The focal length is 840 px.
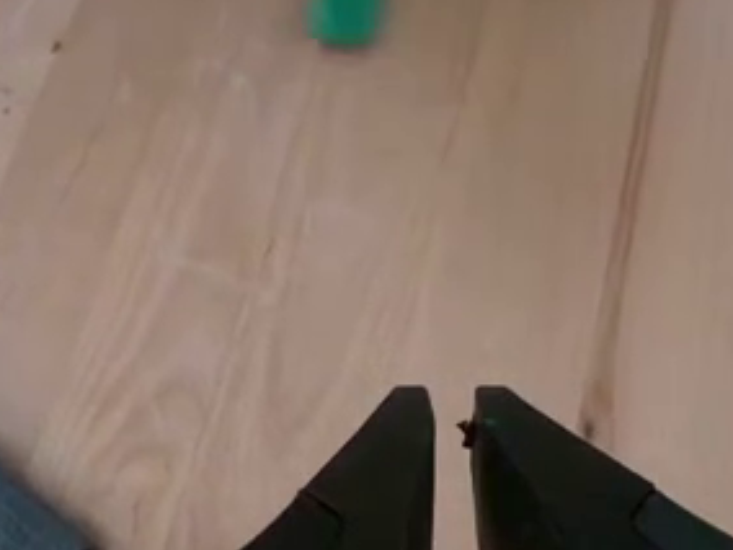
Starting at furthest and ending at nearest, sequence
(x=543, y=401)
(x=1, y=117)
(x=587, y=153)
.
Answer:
(x=1, y=117) > (x=587, y=153) > (x=543, y=401)

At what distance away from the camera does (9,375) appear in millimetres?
245

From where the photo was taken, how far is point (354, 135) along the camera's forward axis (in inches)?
9.74

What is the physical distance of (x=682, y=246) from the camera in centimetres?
21.3

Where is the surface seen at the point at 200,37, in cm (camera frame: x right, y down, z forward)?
(-5.5, -7.8, 27.5)

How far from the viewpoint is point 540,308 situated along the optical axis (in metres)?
0.21

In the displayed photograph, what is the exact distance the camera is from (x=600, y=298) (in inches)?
8.37

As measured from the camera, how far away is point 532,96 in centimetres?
23.9

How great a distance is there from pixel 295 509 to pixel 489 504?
1.17 inches

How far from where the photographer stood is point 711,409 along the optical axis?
197 mm

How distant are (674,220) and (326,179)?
0.10m

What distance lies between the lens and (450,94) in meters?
0.24

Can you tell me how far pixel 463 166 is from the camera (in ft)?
0.77

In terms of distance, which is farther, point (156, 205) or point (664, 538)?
point (156, 205)

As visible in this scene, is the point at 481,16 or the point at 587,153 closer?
the point at 587,153

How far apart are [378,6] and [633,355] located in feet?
0.44

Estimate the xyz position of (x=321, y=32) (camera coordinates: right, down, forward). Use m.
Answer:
(-0.014, -0.076, 0.264)

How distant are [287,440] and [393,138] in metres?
0.09

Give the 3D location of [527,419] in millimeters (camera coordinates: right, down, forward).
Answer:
(18, 16, 93)

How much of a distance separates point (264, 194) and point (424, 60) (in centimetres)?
6.3

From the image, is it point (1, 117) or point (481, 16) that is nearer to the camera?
point (481, 16)

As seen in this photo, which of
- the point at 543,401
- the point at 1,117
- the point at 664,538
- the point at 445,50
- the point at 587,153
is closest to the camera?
the point at 664,538

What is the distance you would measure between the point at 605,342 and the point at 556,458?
0.435ft
